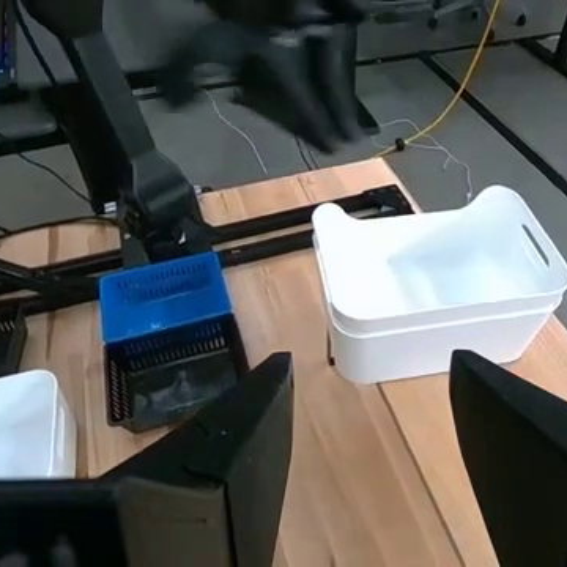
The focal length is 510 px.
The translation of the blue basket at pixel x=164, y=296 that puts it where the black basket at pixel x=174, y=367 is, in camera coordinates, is 22 mm to the right, 88 mm down and 32 mm back.
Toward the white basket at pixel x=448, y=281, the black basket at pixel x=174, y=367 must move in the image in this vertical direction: up.
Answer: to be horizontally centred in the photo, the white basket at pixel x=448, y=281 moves left.
